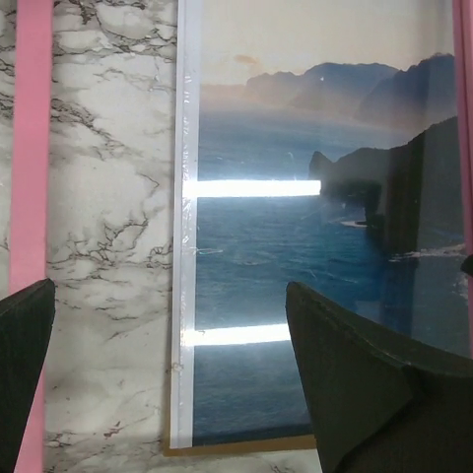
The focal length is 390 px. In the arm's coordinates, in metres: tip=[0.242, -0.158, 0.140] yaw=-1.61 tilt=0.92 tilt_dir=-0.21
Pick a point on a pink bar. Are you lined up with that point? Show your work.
Pink bar: pixel (33, 20)
Going straight down, the gripper lands at: (138, 272)
Error right in the picture ≈ -0.067 m
Error up in the picture ≈ 0.157 m
Picture right, in the arm's axes = (cos(yaw), sin(yaw)) = (cos(-1.61), sin(-1.61)) = (-0.039, -0.999)
Picture up, in the arm's axes = (-sin(yaw), cos(yaw)) = (0.999, -0.039)
Move = error right × picture right + error up × picture up = -0.067 × (-0.039, -0.999) + 0.157 × (0.999, -0.039) = (0.159, 0.061) m
New position = tip + move = (0.242, -0.158) + (0.159, 0.061) = (0.401, -0.097) m
Distance to move = √(0.159² + 0.061²) = 0.170 m
Lined up (within 0.02 m)? 0.170 ≥ 0.02, so no
